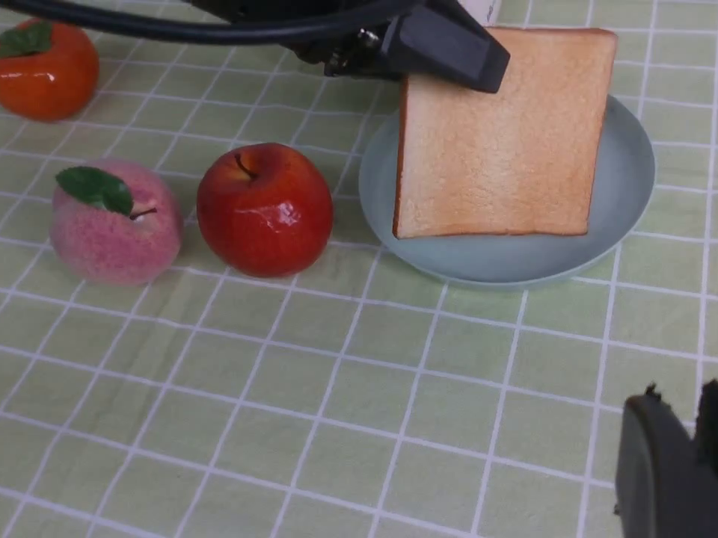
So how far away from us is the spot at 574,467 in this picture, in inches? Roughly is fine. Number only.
13

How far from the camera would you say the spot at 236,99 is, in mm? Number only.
558

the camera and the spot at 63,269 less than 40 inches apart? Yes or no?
yes

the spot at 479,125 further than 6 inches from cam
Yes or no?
yes

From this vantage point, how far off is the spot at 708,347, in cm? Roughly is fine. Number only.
35

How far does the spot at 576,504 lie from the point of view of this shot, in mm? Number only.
317

